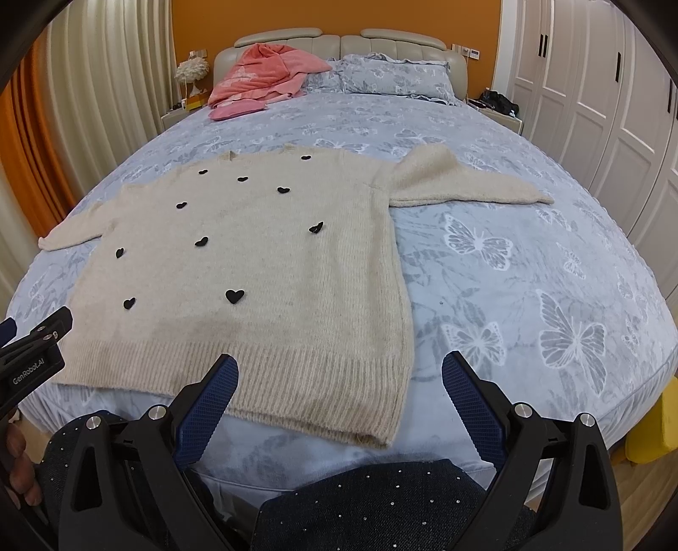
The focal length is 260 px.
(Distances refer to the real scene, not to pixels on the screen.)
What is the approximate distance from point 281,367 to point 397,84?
154.4 centimetres

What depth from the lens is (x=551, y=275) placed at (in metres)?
0.294

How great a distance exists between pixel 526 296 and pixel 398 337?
0.629ft

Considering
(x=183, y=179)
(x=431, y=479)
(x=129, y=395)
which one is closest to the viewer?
(x=431, y=479)

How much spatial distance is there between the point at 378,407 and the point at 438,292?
149mm

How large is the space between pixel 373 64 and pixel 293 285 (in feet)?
5.193

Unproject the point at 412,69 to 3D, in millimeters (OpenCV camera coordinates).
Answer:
(426, -1287, 1129)

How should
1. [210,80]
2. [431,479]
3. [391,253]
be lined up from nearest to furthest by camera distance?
[431,479] → [391,253] → [210,80]

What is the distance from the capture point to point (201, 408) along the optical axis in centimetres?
7.5

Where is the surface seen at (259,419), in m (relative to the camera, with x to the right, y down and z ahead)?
(-0.066, 0.109, 0.188)

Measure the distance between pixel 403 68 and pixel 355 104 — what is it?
0.614m

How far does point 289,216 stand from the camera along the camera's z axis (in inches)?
13.64

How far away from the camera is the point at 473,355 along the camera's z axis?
8.83 inches

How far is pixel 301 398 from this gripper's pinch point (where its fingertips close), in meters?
0.088

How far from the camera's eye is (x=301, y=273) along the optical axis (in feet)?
0.912

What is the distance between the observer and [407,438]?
0.179 m

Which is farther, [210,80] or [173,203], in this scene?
[210,80]

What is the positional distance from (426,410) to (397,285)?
12.8 cm

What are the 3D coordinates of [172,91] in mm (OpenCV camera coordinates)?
(-1484, -1720, 1476)

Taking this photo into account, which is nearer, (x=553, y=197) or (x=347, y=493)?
(x=347, y=493)

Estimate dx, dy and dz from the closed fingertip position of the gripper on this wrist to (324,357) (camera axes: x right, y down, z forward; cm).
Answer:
(-1.4, 2.3, 8.5)

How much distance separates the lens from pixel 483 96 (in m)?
1.575

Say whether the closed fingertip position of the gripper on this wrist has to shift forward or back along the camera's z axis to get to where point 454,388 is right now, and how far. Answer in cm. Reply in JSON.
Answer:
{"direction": "back", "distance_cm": 3.0}

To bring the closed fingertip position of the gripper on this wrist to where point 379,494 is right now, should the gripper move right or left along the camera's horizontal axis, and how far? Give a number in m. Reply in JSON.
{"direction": "right", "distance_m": 0.022}

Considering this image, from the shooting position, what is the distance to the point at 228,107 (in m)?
0.856

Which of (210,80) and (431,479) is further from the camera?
(210,80)

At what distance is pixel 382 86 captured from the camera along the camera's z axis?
1.129 meters
